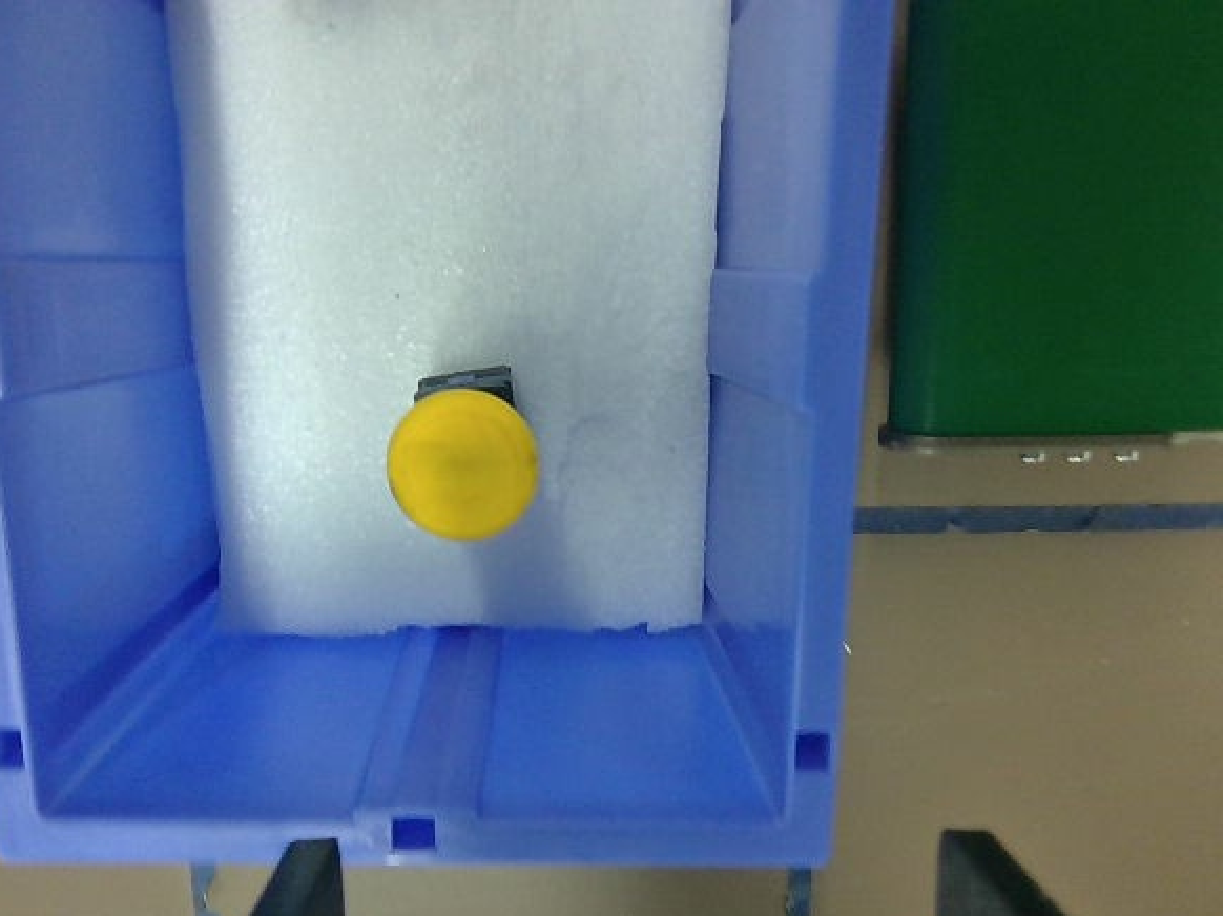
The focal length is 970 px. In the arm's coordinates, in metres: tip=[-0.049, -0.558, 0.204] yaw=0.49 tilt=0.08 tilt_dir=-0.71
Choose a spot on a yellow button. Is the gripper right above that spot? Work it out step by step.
Yellow button: at (463, 450)
Going straight down, the gripper lands at: (580, 577)
Offset right in the image ≈ -0.033 m
Offset up in the image ≈ 0.055 m
Image right, in the arm's axes = (cos(yaw), sin(yaw)) = (cos(0.49), sin(0.49)) = (0.882, 0.471)
Image up, in the arm's axes = (-sin(yaw), cos(yaw)) = (-0.471, 0.882)
Move = offset right × image right + offset up × image up = -0.033 × (0.882, 0.471) + 0.055 × (-0.471, 0.882) = (-0.055, 0.033) m
Target = tip + move = (-0.049, -0.558) + (-0.055, 0.033) = (-0.104, -0.525) m
Length of the move = √((-0.055)² + 0.033²) = 0.064 m
Lined up (within 0.02 m)? 0.064 ≥ 0.02, so no
